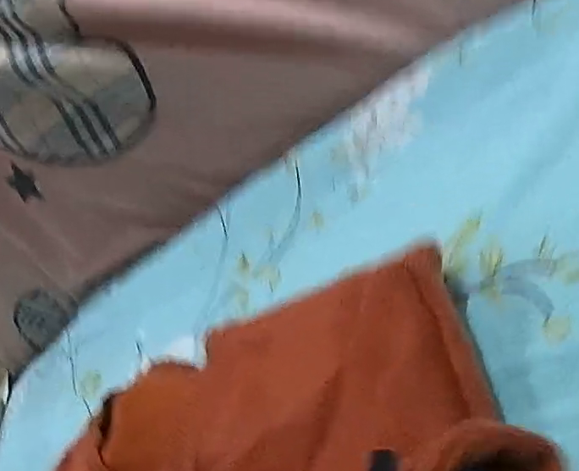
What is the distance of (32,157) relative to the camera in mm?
413

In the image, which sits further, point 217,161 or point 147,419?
point 217,161

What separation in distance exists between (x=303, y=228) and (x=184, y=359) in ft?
0.394

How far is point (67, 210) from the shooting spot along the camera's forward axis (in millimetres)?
450

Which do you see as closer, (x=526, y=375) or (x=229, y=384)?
(x=526, y=375)

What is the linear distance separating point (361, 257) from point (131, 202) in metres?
0.252

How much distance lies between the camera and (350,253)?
269 mm

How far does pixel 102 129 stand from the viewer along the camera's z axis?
38.7 centimetres

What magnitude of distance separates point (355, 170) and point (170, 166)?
16.4 cm

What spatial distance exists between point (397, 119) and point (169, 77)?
6.48 inches

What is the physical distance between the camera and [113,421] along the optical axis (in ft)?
1.081

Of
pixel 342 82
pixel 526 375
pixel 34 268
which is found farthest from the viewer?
pixel 34 268

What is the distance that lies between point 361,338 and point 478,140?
0.119 m

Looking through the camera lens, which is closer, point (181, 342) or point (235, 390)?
point (235, 390)

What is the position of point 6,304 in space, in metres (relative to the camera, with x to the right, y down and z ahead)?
(-0.353, 0.064, 0.569)

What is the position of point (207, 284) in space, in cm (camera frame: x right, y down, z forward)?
(-5.9, 3.3, 37.1)

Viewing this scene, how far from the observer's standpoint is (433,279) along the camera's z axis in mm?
173

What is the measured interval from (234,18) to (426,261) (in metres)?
0.228

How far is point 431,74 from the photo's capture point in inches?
11.64

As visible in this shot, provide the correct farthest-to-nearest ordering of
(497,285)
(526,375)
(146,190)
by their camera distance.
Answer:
(146,190) → (497,285) → (526,375)

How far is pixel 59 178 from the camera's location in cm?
42.5

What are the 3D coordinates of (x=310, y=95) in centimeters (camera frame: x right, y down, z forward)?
(1.1, -9.5, 34.6)

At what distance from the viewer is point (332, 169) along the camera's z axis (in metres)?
0.327
